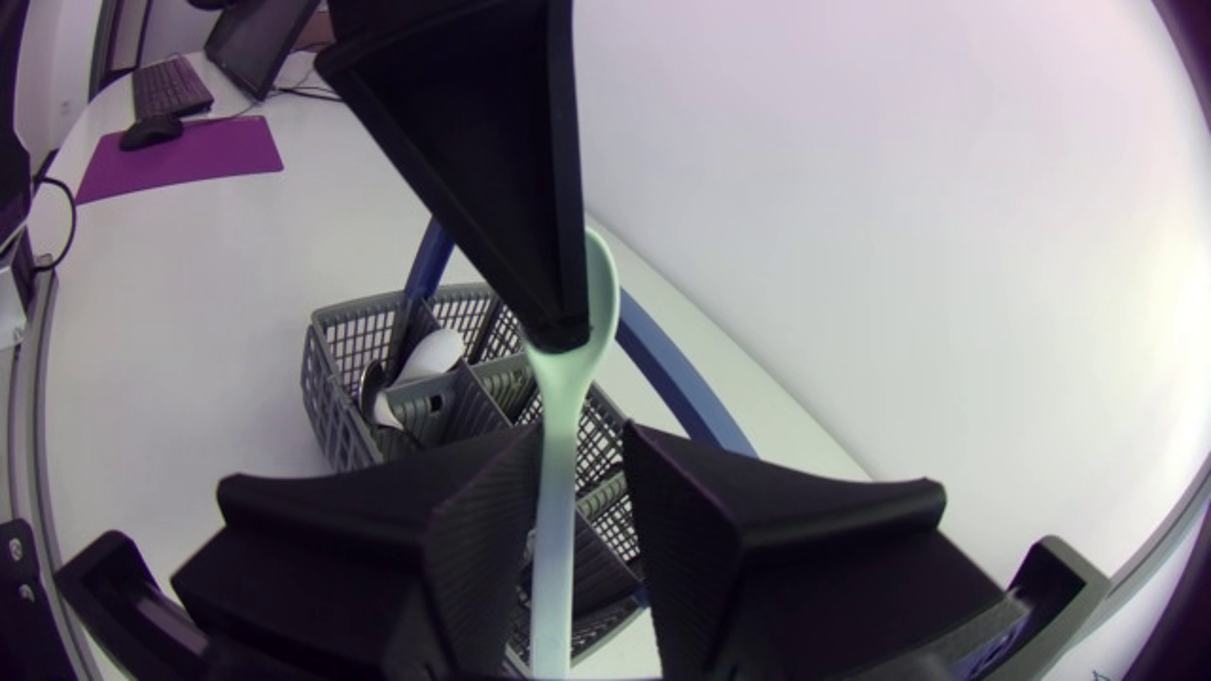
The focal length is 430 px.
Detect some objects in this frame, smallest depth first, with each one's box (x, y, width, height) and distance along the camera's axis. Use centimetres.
1. metal spoon: [358, 359, 47, 72], 18.9 cm
2. white spoon: [392, 329, 73, 57], 23.5 cm
3. gray plastic cutlery basket: [301, 286, 340, 374], 27.4 cm

